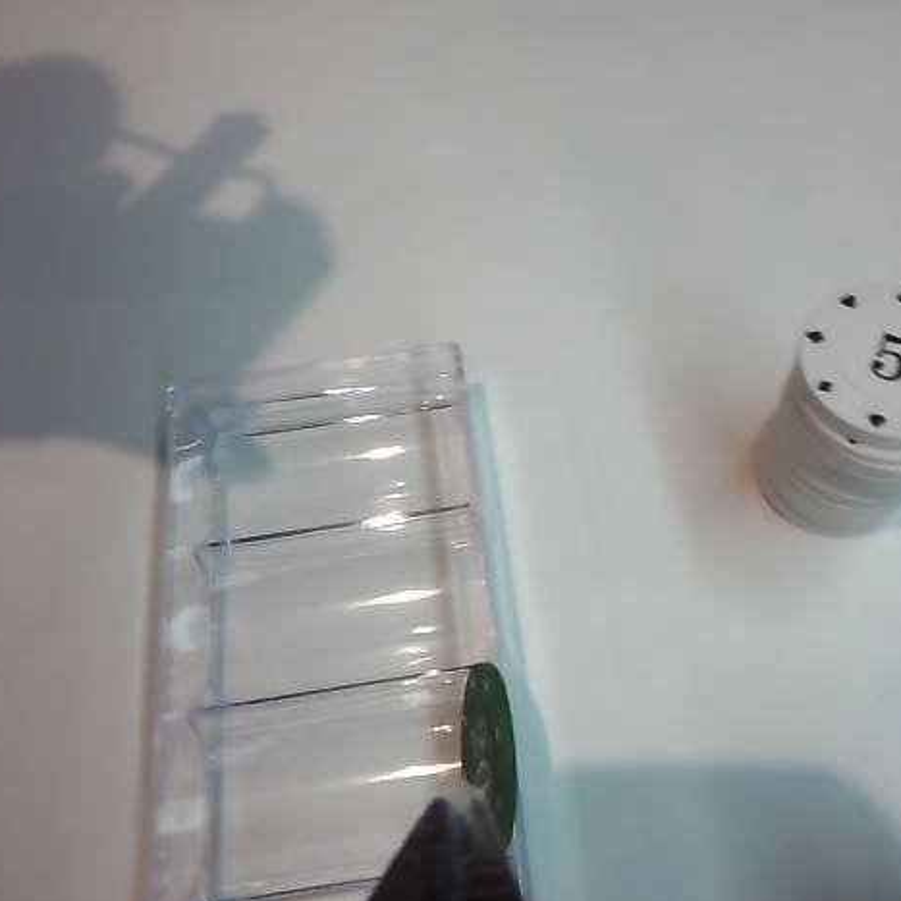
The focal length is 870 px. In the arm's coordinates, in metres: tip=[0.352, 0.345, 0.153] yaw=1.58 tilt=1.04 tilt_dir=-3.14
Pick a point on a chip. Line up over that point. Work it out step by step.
Chip: at (491, 755)
Spot straight below the gripper: (498, 865)
Gap right in the image ≈ -0.002 m
Gap up in the image ≈ 0.019 m
Image right, in the arm's axes = (cos(yaw), sin(yaw)) = (cos(1.58), sin(1.58)) = (-0.009, 1.000)
Image up, in the arm's axes = (-sin(yaw), cos(yaw)) = (-1.000, -0.009)
Move = gap right × image right + gap up × image up = -0.002 × (-0.009, 1.000) + 0.019 × (-1.000, -0.009) = (-0.019, -0.002) m
Goal = tip + move = (0.352, 0.345) + (-0.019, -0.002) = (0.333, 0.343) m
Distance to move = √((-0.019)² + (-0.002)²) = 0.019 m
Lined up already (within 0.02 m)? 0.019 < 0.02, so yes
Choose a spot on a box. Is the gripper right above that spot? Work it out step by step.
Box: at (317, 523)
Spot straight below the gripper: (498, 865)
Gap right in the image ≈ -0.052 m
Gap up in the image ≈ 0.081 m
Image right, in the arm's axes = (cos(yaw), sin(yaw)) = (cos(1.58), sin(1.58)) = (-0.009, 1.000)
Image up, in the arm's axes = (-sin(yaw), cos(yaw)) = (-1.000, -0.009)
Move = gap right × image right + gap up × image up = -0.052 × (-0.009, 1.000) + 0.081 × (-1.000, -0.009) = (-0.081, -0.053) m
Goal = tip + move = (0.352, 0.345) + (-0.081, -0.053) = (0.271, 0.292) m
Distance to move = √((-0.081)² + (-0.053)²) = 0.097 m
Lined up (within 0.02 m)? 0.097 ≥ 0.02, so no
